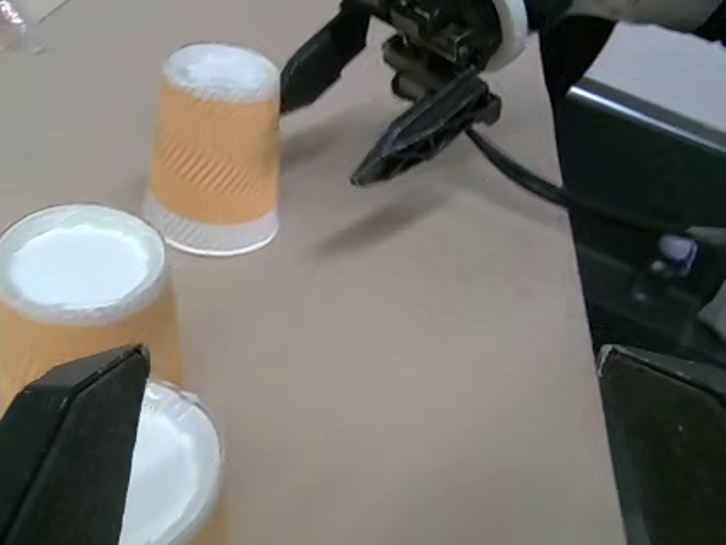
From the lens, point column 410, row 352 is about 322 mm away.
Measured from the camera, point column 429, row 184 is 436 mm away.
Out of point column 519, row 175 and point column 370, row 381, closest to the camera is point column 370, row 381.
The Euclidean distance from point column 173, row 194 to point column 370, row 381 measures 133 mm.
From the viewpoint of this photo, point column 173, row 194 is 332 mm away.
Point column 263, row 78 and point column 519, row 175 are 204 mm apart.
